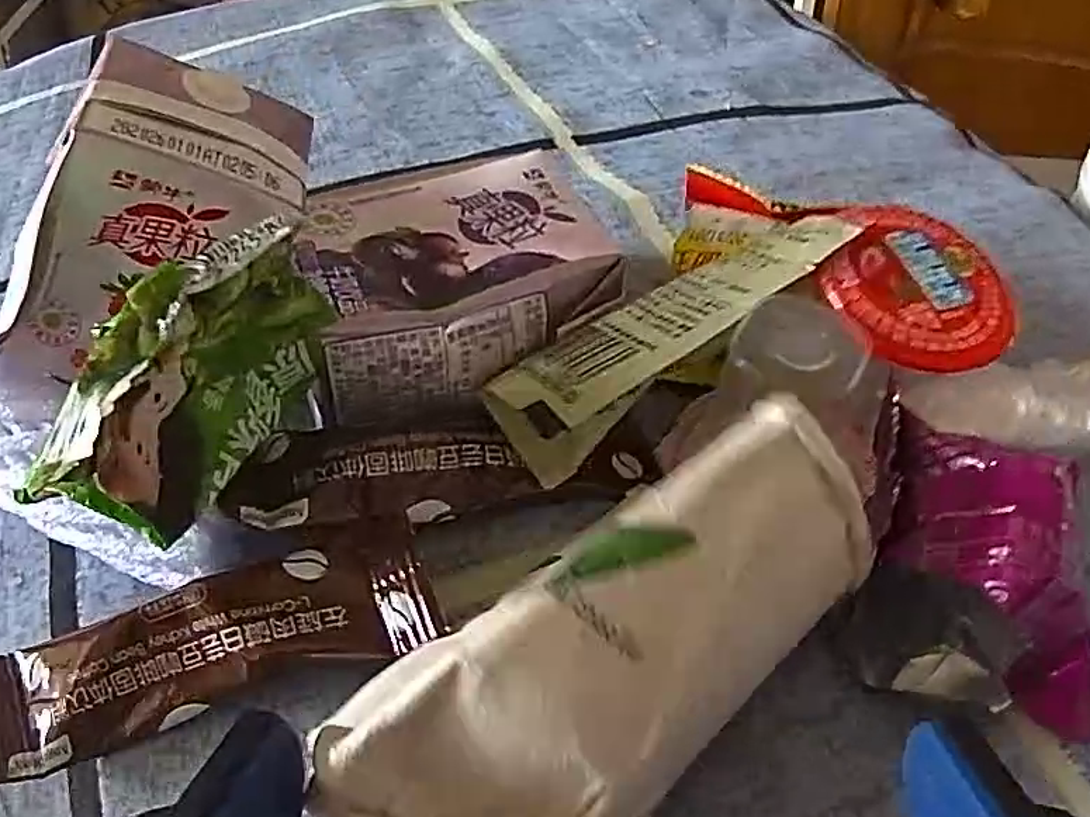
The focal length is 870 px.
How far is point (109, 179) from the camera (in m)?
0.132
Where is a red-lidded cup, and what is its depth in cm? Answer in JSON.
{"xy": [914, 288], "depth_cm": 16.9}
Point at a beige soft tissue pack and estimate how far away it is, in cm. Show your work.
Location: (619, 626)
Opposite edges: (535, 576), (687, 769)
Span in the image = √((687 - 535)² + (769 - 576)²) = 246 px
Real span ≈ 3.3 cm
Distance = focal length × real span / span in the image = 870 × 3.3 / 246 = 11.7 cm
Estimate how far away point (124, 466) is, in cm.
11.1
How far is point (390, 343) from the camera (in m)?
0.162
